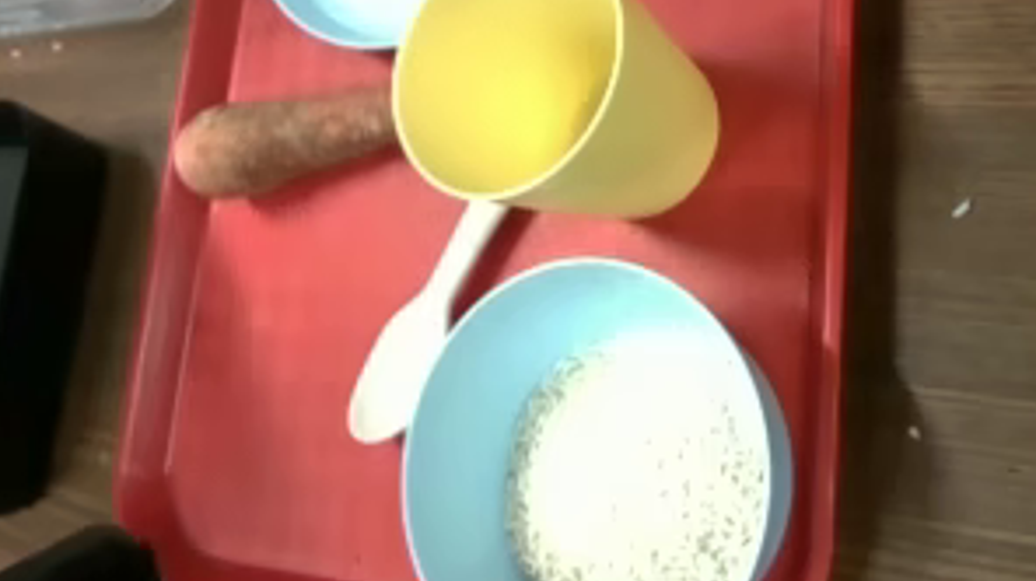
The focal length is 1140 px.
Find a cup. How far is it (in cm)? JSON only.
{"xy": [547, 96], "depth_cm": 35.5}
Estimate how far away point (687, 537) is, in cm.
32.7
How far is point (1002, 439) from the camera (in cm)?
30.8
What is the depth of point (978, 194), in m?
0.326
